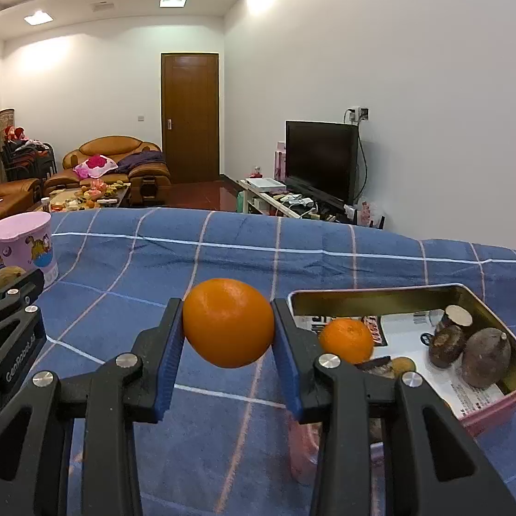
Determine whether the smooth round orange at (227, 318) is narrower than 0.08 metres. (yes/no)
yes
